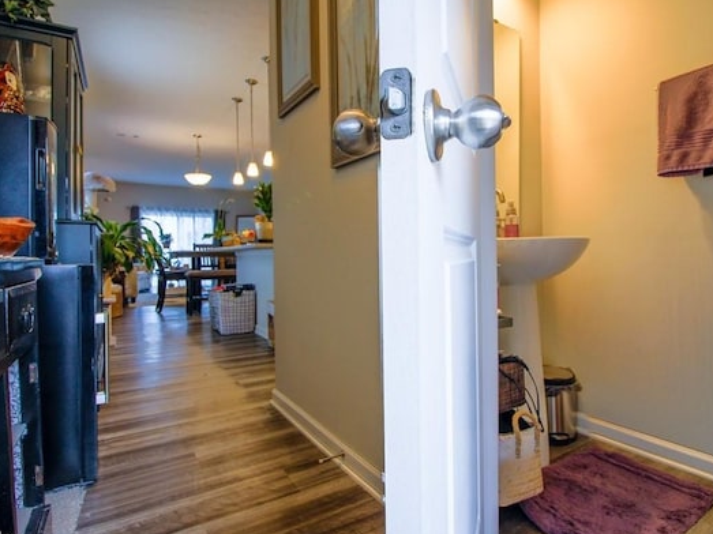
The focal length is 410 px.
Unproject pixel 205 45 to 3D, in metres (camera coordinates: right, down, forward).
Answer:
(-1.24, -1.84, 3.46)

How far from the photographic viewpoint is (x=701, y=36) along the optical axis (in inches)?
54.8

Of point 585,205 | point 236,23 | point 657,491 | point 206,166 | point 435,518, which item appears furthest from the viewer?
point 206,166

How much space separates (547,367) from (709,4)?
61.3 inches

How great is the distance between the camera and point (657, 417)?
1538mm

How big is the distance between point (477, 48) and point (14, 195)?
1.45 metres

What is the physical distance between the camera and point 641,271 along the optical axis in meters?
1.58

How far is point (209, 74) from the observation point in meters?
3.99

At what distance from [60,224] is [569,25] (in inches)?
96.5

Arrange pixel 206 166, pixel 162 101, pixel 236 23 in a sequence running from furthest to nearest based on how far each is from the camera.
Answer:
pixel 206 166
pixel 162 101
pixel 236 23

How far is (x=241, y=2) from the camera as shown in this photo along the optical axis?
2839 millimetres

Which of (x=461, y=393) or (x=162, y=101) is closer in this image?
(x=461, y=393)

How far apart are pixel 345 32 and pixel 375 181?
585 millimetres

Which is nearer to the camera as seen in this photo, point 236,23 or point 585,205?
point 585,205

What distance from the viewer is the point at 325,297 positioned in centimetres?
170

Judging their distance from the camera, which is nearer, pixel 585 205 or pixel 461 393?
pixel 461 393

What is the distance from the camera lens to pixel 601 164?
172 centimetres

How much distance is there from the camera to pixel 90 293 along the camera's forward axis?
149cm

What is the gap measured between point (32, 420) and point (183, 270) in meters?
6.08

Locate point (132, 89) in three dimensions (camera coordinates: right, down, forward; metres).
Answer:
(-2.29, -1.84, 4.37)

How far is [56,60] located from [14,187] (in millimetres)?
974

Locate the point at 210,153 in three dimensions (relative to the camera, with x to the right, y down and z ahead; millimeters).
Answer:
(-2458, -1940, 7102)

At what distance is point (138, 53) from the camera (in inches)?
142
